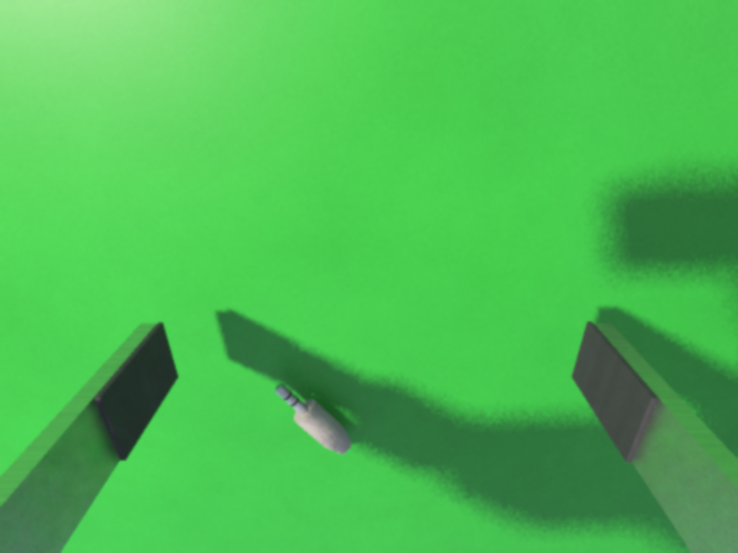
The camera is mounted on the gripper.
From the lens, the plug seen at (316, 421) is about 0.14 m away.
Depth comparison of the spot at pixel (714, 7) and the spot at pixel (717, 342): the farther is the spot at pixel (717, 342).
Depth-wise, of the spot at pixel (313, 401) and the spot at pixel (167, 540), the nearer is the spot at pixel (313, 401).
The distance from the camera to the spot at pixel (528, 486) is 0.17 m.
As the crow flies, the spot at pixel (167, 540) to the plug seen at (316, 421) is 0.11 m.
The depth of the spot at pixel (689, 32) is 0.09 m.
